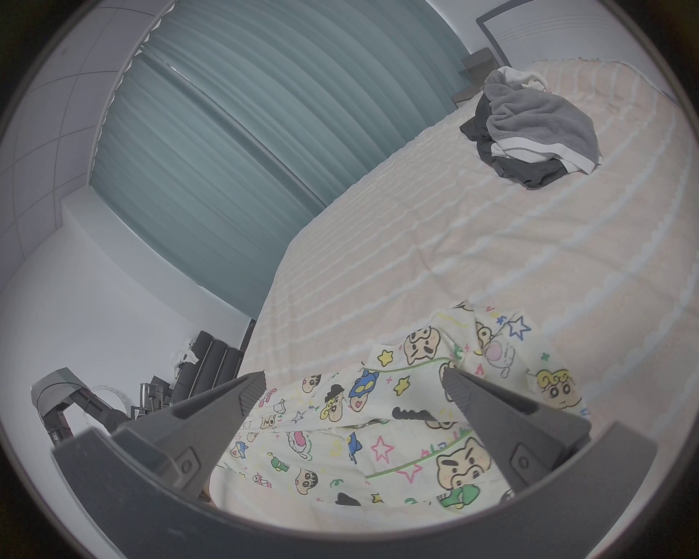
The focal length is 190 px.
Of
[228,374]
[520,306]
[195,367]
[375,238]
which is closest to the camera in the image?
[520,306]

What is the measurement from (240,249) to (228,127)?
3.452ft

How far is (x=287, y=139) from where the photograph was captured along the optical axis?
1093 millimetres

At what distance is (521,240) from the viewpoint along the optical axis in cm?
19.7

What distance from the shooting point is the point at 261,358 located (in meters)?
0.527

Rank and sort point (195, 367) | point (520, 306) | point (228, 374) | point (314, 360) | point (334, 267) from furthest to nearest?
point (228, 374), point (195, 367), point (334, 267), point (314, 360), point (520, 306)

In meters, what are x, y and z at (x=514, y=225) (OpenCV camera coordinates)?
(0.243, -0.080, 0.216)

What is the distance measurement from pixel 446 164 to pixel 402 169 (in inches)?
9.97

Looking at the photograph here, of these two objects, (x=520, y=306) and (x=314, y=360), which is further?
(x=314, y=360)

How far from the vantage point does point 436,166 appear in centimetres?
49.6

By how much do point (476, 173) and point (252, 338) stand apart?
0.915 m

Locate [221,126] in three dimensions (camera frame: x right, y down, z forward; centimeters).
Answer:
(-92.8, -111.6, 96.2)

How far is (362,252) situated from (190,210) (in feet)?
5.868

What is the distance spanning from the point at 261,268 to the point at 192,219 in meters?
0.826

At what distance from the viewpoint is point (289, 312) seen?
0.572m

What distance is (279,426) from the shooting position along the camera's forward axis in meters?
0.240

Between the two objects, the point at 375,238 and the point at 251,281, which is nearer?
the point at 375,238

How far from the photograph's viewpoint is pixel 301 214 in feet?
4.767

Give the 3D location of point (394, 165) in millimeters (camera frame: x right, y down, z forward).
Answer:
(212, -541, 796)

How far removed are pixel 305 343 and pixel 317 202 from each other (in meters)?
1.248

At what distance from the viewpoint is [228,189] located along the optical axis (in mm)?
1276

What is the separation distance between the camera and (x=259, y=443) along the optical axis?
23.6cm

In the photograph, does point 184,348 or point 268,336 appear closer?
point 268,336
